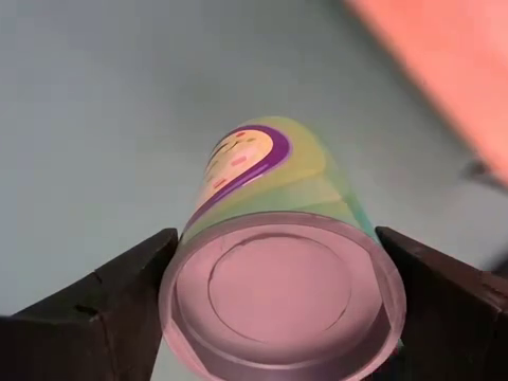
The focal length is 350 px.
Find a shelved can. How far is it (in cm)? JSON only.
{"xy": [283, 290], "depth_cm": 8.9}
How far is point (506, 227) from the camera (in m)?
0.276
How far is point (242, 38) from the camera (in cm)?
23.9
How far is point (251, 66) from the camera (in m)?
0.244
